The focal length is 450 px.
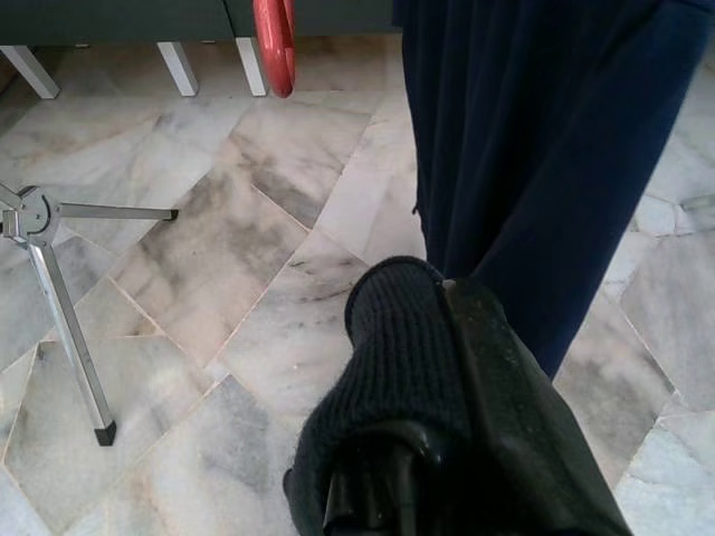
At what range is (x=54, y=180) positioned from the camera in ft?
3.485

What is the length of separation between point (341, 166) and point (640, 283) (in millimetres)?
625

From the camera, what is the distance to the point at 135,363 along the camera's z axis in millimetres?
800

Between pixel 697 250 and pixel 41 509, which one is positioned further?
pixel 697 250

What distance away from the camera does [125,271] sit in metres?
0.905

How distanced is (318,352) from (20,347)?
56.2 centimetres

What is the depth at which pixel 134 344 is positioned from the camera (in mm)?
820

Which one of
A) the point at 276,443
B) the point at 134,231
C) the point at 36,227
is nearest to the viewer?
the point at 36,227

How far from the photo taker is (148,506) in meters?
0.677

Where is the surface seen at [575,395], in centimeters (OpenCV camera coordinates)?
(34.6, 21.2, 70.7)

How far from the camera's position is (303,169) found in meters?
1.004

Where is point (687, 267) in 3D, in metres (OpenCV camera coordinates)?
(0.596, 0.012, 0.806)

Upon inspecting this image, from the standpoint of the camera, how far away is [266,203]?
0.962 m

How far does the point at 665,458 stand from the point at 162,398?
78.6 centimetres

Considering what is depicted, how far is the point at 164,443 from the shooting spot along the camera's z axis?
0.722 metres

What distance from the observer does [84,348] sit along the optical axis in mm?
687

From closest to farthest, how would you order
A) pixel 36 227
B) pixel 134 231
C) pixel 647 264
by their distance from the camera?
pixel 36 227 < pixel 647 264 < pixel 134 231

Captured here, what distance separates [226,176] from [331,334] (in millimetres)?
459

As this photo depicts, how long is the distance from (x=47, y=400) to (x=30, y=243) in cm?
33.4

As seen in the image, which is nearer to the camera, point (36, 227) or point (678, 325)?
point (36, 227)

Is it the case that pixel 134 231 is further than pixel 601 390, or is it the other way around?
pixel 134 231

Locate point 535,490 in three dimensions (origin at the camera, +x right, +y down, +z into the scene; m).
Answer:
(0.027, 0.035, 0.068)

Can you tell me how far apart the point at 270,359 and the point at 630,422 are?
0.578 metres
